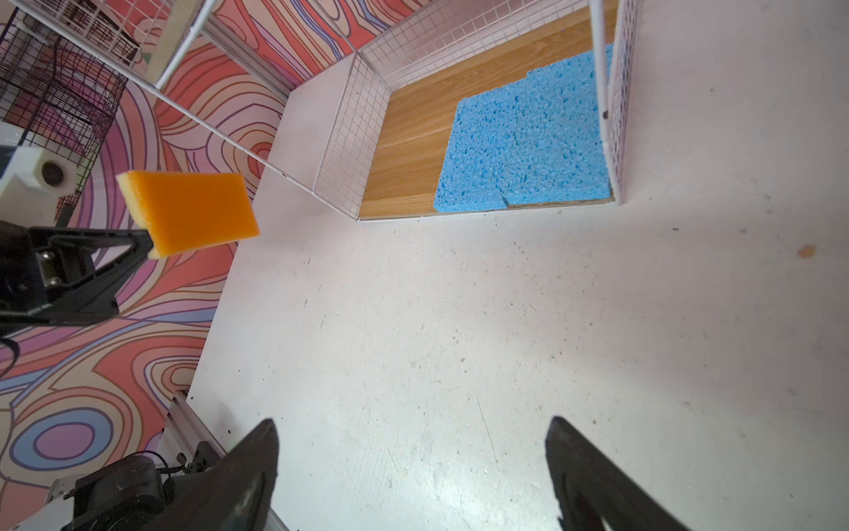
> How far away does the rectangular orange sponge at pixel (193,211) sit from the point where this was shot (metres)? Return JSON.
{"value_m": 0.28}
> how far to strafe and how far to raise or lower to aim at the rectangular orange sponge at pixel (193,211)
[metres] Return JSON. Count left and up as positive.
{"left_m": 0.20, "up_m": 0.00}
